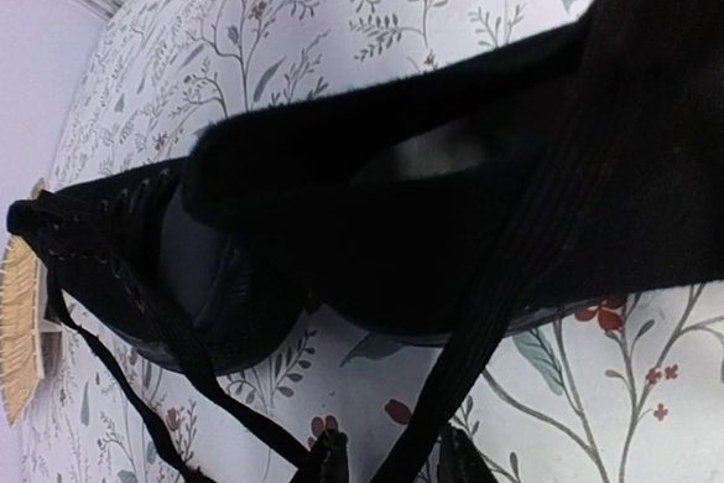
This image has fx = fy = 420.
- Estimate how much forward motion is left before the fingertips draw level with the shoe @ (240, 312). No need to be exact.
- 28 millimetres.
- For alignment with the shoe @ (240, 312), what lateral step should the arm take? No need to be exact.
- Left by 43 millimetres.
